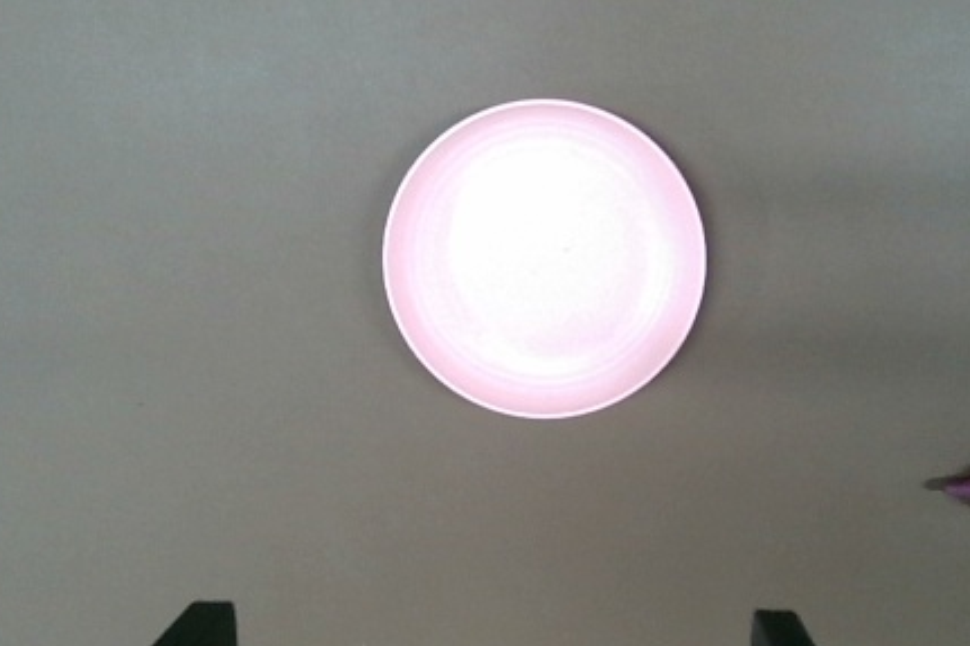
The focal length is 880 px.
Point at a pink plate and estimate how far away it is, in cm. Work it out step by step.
Position in the image: (545, 255)
Opposite edges: (381, 258), (707, 258)
Span in pixels = 707 − 381 = 326 px
Actual span ≈ 20.6 cm
Depth = focal length × actual span / span in pixels = 880 × 20.6 / 326 = 55.6 cm
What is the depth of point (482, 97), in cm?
54.0
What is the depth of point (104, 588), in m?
0.628
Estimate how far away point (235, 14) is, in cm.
53.2
